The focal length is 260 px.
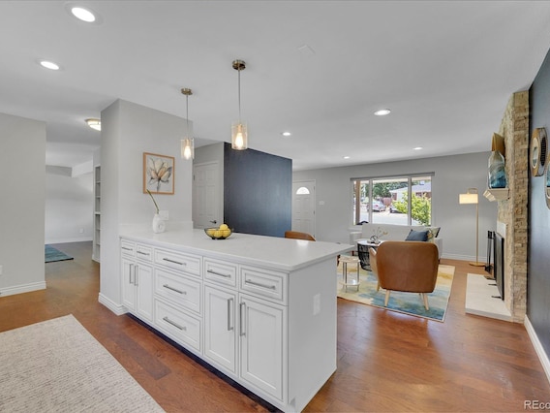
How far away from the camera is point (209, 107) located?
10.7ft

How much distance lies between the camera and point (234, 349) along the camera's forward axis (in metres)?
1.75

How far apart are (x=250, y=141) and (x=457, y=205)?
16.8ft

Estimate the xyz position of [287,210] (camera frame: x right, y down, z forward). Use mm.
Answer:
(317, 115, 6799)

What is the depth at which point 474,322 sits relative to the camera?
2868mm

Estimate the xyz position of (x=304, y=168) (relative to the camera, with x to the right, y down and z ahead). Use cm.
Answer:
(95, -123, 840)

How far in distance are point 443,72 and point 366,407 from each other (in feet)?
9.03

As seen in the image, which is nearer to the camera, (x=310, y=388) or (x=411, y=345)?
(x=310, y=388)

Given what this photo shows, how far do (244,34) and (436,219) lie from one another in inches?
252

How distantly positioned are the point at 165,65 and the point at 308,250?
6.62ft

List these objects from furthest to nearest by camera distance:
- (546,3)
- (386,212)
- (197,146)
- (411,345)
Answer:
(386,212)
(197,146)
(411,345)
(546,3)

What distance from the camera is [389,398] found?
1.71 m

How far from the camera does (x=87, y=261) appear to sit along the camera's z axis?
19.4 ft

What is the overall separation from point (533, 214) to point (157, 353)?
3.71 meters

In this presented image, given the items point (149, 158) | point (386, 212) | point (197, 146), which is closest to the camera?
point (149, 158)

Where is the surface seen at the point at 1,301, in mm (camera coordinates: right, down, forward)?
(-3502, 1222, 3378)

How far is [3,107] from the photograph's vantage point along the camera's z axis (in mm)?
3326

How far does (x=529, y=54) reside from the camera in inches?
81.7

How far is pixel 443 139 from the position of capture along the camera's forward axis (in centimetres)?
466

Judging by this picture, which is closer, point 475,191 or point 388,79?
point 388,79

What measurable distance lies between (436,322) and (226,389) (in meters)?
2.36

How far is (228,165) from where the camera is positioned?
17.0 ft

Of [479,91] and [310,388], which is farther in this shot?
[479,91]
